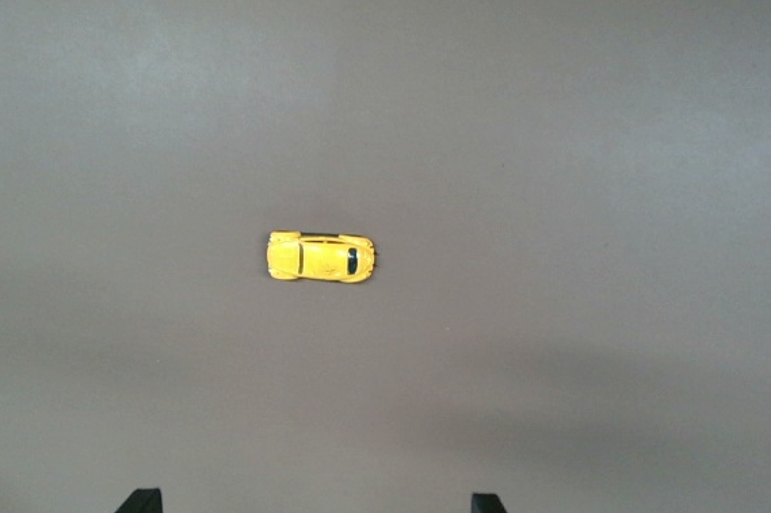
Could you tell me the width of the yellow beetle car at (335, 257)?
Approx. 44 mm.
